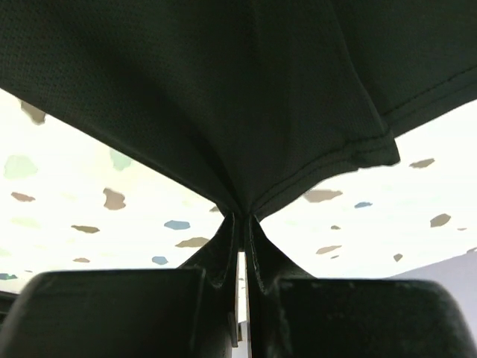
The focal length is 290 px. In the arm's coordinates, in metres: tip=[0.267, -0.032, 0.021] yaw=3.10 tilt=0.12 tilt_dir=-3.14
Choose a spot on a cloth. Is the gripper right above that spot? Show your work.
Cloth: pixel (246, 89)
Spot straight below the gripper: (238, 194)
Error right in the picture ≈ 0.004 m
Error up in the picture ≈ 0.064 m
Picture right, in the arm's axes = (cos(yaw), sin(yaw)) = (cos(3.10), sin(3.10)) = (-0.999, 0.042)
Picture up, in the arm's axes = (-sin(yaw), cos(yaw)) = (-0.042, -0.999)
Move = error right × picture right + error up × picture up = 0.004 × (-0.999, 0.042) + 0.064 × (-0.042, -0.999) = (-0.007, -0.064) m
Target = tip + move = (0.267, -0.032) + (-0.007, -0.064) = (0.260, -0.096) m
Length of the move = √((-0.007)² + (-0.064)²) = 0.064 m
Lined up (within 0.02 m)? 0.064 ≥ 0.02, so no
